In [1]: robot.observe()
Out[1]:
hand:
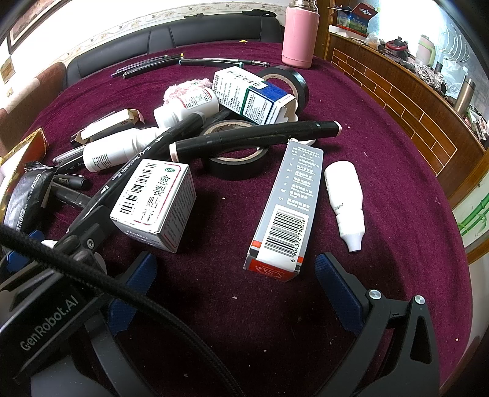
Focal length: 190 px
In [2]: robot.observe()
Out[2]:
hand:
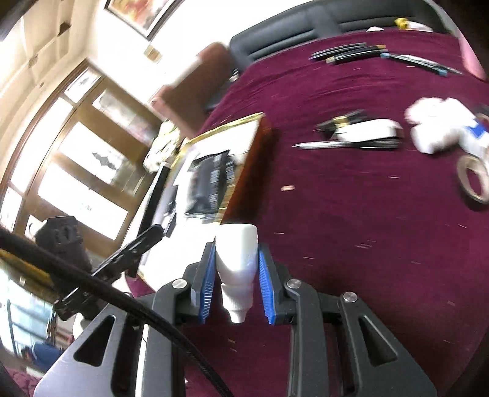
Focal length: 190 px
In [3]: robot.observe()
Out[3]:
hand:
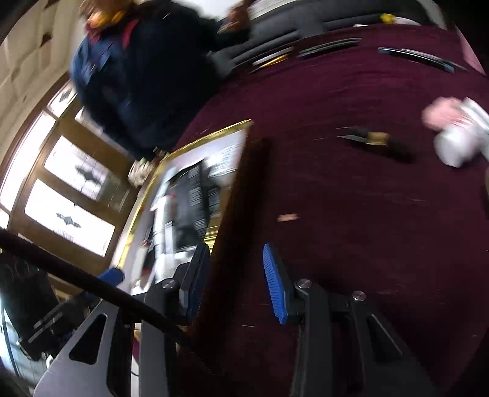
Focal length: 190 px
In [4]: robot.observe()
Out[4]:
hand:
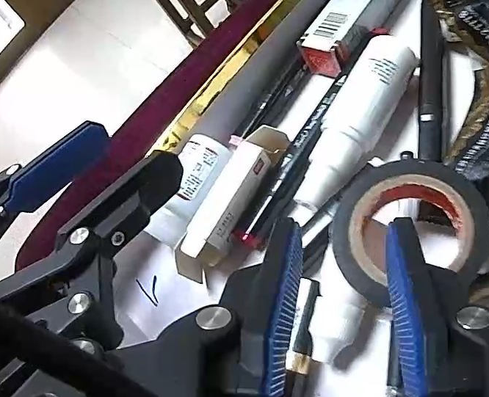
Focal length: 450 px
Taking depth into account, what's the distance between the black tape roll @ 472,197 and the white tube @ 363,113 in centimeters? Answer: 7.2
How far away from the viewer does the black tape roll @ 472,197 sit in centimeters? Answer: 15.6
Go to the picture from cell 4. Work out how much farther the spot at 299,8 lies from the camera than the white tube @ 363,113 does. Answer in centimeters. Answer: 5.4
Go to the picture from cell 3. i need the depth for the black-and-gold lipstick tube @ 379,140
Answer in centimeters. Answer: 13.0
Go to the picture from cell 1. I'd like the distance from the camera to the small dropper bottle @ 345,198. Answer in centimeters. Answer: 11.1
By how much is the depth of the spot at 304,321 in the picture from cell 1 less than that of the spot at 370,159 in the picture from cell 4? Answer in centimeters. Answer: 12.6
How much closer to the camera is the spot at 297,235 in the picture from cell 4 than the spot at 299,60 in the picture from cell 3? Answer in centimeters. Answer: 20.0
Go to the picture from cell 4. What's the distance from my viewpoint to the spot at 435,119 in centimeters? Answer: 20.0
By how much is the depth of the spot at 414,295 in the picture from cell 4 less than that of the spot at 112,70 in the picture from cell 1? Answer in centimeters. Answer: 29.4
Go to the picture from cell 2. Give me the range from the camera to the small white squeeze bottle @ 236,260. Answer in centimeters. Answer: 10.5
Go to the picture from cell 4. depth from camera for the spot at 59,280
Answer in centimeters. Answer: 13.6
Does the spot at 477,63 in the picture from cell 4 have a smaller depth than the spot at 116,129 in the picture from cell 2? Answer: Yes
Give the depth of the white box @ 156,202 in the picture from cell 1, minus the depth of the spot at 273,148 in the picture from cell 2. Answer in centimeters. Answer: -18.1
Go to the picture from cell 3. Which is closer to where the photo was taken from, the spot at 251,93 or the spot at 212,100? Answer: spot at 251,93
